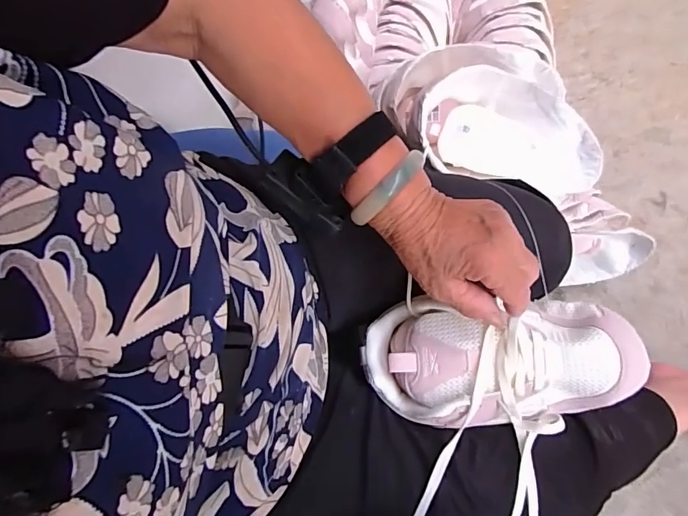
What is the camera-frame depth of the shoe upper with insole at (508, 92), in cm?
54.1
